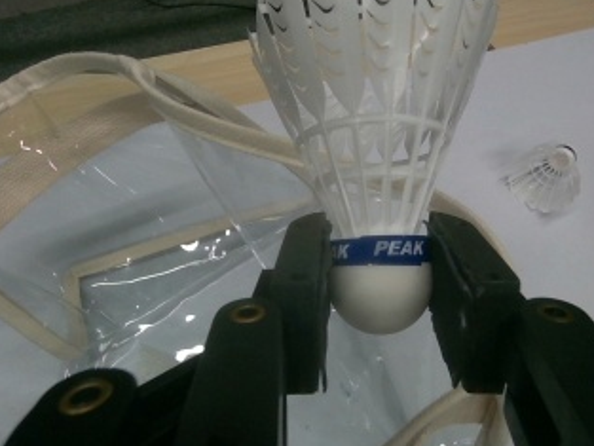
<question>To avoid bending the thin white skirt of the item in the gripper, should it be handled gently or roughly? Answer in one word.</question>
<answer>Gently</answer>
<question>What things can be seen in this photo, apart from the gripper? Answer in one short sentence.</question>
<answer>There are two shuttlecocks and a clear plastic bag with beige trim on a table.</answer>
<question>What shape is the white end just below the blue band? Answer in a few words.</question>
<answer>Rounded, like a dome</answer>
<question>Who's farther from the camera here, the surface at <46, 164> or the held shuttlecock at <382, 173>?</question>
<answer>The surface at <46, 164>.</answer>
